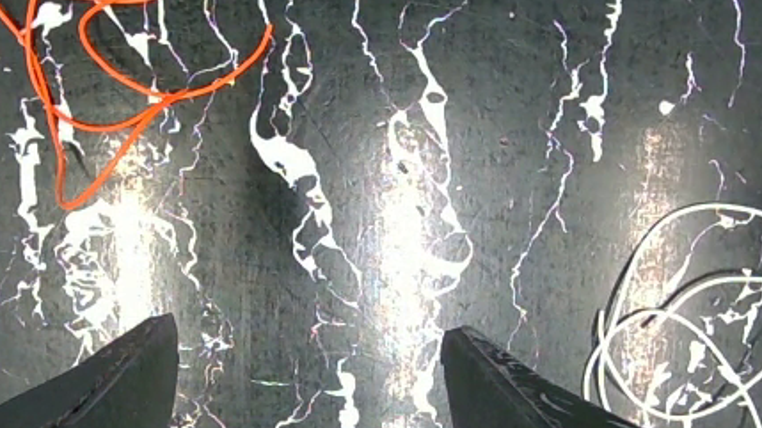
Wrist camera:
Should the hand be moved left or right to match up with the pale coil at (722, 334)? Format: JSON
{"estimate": "right"}
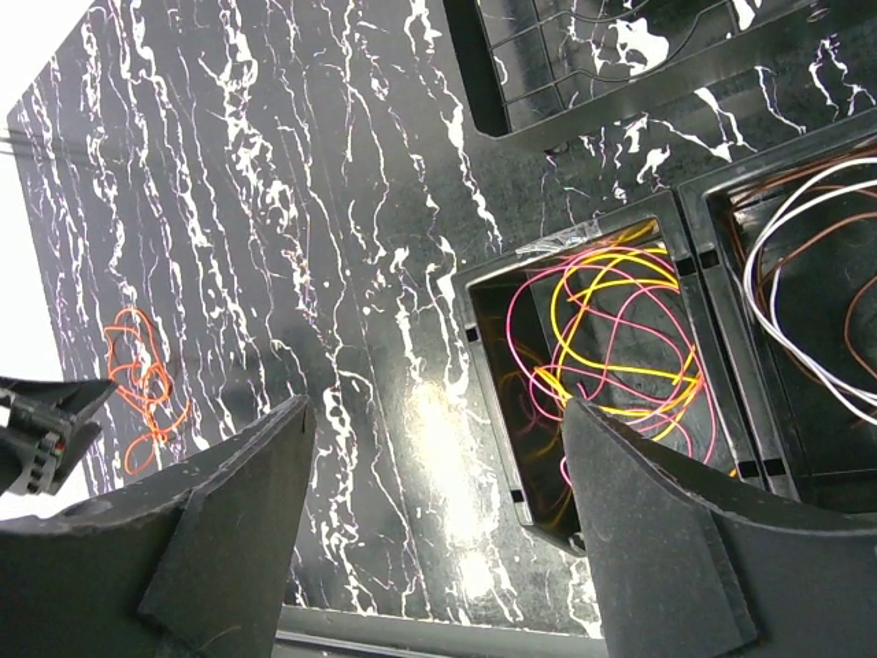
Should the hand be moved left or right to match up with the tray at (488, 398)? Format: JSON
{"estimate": "right"}
